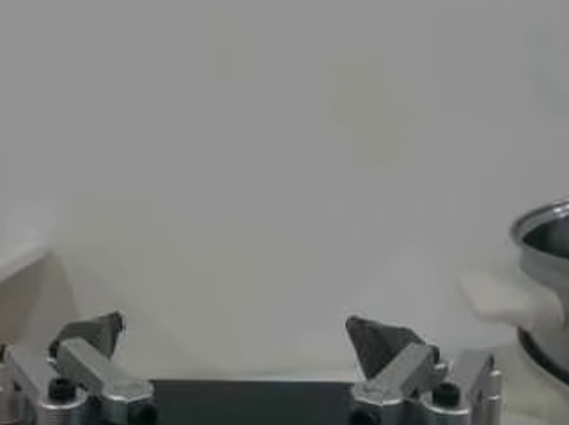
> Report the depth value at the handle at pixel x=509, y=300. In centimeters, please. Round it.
Its depth is about 35cm.
